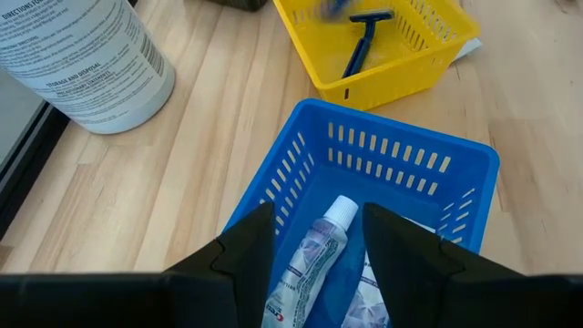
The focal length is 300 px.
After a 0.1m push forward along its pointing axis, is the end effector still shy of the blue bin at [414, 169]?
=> No.
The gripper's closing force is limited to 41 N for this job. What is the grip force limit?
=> The grip force limit is 41 N.
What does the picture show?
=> A gripper is over a blue plastic basket holding white tubes on a wooden surface, with a yellow basket and a white labelled container nearby.
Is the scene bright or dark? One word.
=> Bright
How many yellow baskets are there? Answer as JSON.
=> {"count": 1}
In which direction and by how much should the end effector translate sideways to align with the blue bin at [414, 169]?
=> Right by 0.064m.
